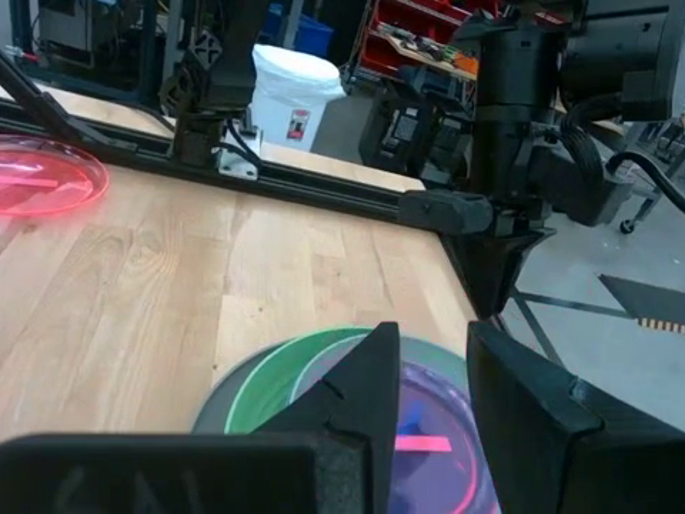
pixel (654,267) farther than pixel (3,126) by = 251 centimetres
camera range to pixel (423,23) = 346 centimetres
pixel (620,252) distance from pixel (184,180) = 330 centimetres
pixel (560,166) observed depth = 29 centimetres
